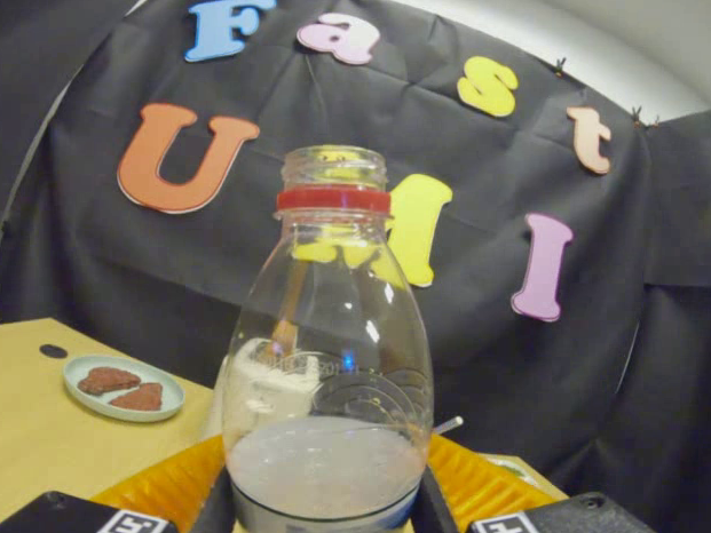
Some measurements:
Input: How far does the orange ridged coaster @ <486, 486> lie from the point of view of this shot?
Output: 8.7 cm
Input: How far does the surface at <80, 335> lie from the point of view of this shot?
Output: 63.7 cm
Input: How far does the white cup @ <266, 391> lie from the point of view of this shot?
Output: 8.5 cm
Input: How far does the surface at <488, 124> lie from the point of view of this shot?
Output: 93.9 cm
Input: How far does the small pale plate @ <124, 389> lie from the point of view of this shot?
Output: 47.4 cm
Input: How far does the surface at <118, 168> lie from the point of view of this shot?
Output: 75.0 cm
